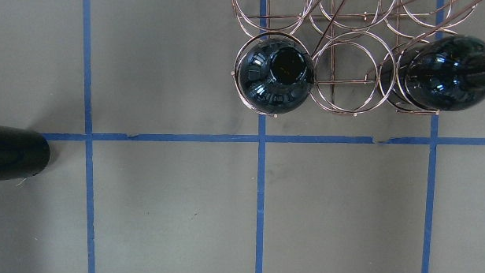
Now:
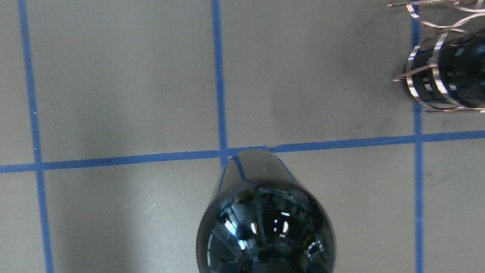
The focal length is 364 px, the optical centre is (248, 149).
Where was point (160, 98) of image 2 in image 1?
[34, 83]
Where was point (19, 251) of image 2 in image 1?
out of view
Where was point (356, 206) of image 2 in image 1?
[204, 194]
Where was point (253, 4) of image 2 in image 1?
[121, 5]
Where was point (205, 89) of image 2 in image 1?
[74, 78]
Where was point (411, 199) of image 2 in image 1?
[253, 192]
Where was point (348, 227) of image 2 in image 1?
[196, 212]
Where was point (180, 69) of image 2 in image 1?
[53, 59]
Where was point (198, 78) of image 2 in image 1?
[68, 68]
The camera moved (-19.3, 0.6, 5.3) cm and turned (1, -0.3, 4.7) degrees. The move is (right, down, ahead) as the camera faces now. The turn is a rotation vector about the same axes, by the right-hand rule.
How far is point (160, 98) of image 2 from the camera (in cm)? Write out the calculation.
Same point in image 1: (34, 83)
Lens distortion: small
With the camera's turn undone = (34, 83) rotated by (-1, 0.3, -4.7) degrees = (33, 107)
Disparity in x = 33 - 160 = -127 px
Pixels from centre = 33 - 248 = -215 px
Depth = (focal length * move right - pixels from centre * move ahead) / disparity = (364 * (-19.3) - (-215) * 5.3) / (-127) = (-7025.2 - (-1139.5)) / (-127) = -5885.7 / (-127) = 46.3 cm
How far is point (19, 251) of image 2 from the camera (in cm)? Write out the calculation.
Same point in image 1: out of view, so can't triangulate
Depth by eye ≈ 48.4 cm
